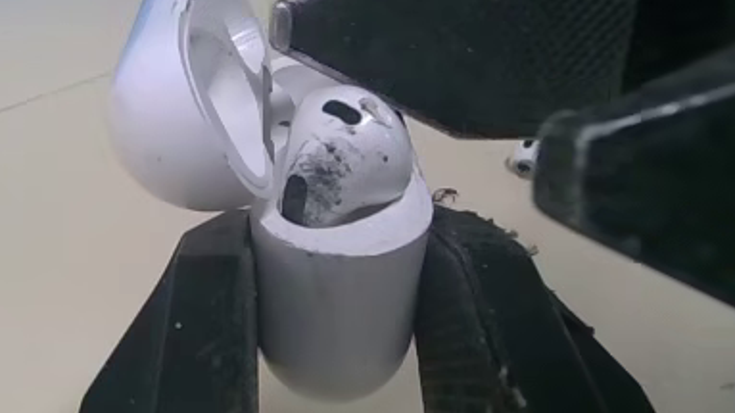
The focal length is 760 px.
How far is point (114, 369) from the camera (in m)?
0.067
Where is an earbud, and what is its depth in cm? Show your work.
Pixel: (346, 160)
Edge pixels: (283, 156), (411, 156)
Apparent span = 411 - 283 = 128 px
Real span: about 1.3 cm
Depth = focal length * real span / apparent span = 760 * 1.3 / 128 = 7.7 cm
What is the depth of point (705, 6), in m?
0.094
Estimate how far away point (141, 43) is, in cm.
7.6
